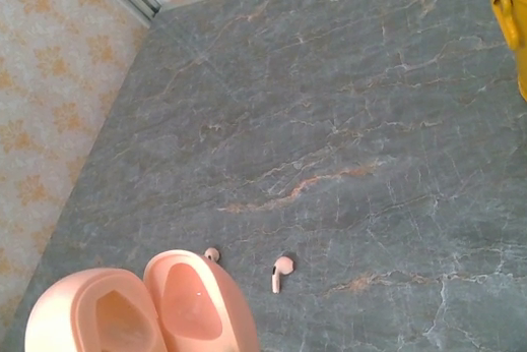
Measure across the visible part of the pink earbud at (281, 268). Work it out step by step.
Actual size ≈ 2.7 cm
Edges: (272, 284), (289, 258)
Apparent size = sqrt((289 - 272)^2 + (284 - 258)^2) = 31 px
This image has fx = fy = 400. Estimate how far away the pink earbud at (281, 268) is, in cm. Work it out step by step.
Distance from the camera = focal length * actual size / apparent size = 400 * 2.7 / 31 = 34.8 cm
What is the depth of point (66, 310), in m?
0.076
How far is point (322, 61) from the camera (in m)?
0.417
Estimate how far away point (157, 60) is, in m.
0.640
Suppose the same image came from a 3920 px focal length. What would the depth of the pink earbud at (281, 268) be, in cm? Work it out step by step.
Distance from the camera = focal length * actual size / apparent size = 3920 * 2.7 / 31 = 341.4 cm
